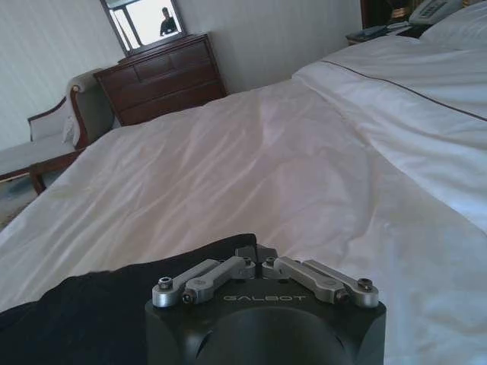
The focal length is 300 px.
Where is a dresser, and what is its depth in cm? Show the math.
Location: (163, 76)
Edges: (108, 99), (215, 62)
Size in pixels = √((215 - 108)² + (99 - 62)²) = 113 px
Actual size ≈ 110.7 cm
Depth = focal length · actual size / size in pixels = 300 · 110.7 / 113 = 293.9 cm
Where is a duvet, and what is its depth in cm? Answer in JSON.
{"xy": [252, 168], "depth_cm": 76.7}
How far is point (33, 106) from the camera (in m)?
3.284
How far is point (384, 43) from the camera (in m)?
1.184
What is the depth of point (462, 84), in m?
0.624
